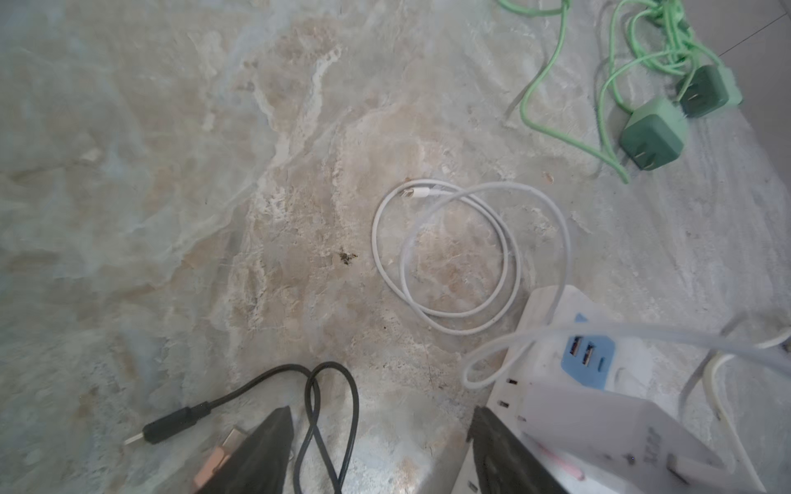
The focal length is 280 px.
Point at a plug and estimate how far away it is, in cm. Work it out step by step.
Location: (655, 131)
Edges: (636, 109), (675, 159)
Span in pixels = √((675 - 636)² + (159 - 109)²) = 63 px
True span ≈ 5.4 cm
Depth = focal length × true span / span in pixels = 280 × 5.4 / 63 = 24.0 cm
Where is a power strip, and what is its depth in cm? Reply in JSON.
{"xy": [542, 364], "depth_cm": 15.1}
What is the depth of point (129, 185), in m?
0.136
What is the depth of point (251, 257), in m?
0.147
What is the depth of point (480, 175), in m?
0.201
